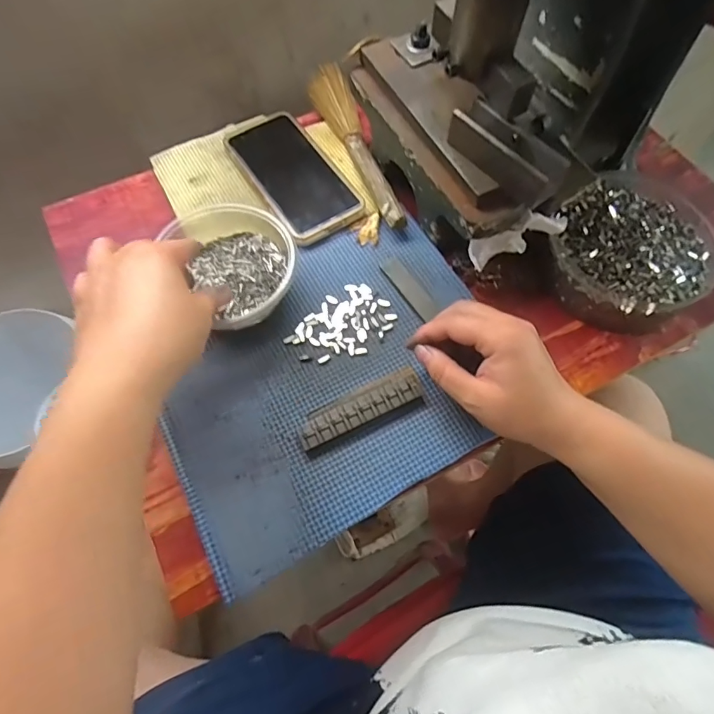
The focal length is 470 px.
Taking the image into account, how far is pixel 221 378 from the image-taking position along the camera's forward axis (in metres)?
0.378

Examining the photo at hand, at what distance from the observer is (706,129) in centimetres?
79.4

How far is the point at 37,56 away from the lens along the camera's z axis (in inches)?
22.05

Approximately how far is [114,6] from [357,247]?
0.441m

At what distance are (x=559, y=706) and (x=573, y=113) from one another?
1.374 ft

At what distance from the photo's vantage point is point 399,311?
40.0cm

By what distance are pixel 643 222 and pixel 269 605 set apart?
3.083 feet

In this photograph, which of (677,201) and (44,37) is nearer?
(677,201)

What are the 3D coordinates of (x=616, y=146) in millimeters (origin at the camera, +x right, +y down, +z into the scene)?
(244, -198, 442)

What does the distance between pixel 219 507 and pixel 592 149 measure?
474mm

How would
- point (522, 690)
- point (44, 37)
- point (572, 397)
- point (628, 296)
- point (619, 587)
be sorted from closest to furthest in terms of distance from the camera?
point (522, 690) < point (572, 397) < point (628, 296) < point (619, 587) < point (44, 37)

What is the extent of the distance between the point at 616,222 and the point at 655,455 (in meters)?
0.201

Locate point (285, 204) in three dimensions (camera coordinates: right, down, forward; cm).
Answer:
(-6.6, -14.1, 43.6)

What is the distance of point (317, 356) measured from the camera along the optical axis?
0.383m

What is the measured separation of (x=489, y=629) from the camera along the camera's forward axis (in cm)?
35.7

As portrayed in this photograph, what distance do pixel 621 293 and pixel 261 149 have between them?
13.95 inches

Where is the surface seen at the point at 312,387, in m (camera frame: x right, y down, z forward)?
(-0.035, 0.024, 0.373)

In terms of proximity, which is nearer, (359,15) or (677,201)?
(677,201)

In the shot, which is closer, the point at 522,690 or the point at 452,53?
the point at 522,690

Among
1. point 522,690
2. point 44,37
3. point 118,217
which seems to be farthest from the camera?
point 44,37

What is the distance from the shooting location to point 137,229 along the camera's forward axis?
0.453 m

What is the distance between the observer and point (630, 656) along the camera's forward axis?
0.211 metres

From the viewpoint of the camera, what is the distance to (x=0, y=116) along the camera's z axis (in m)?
0.577
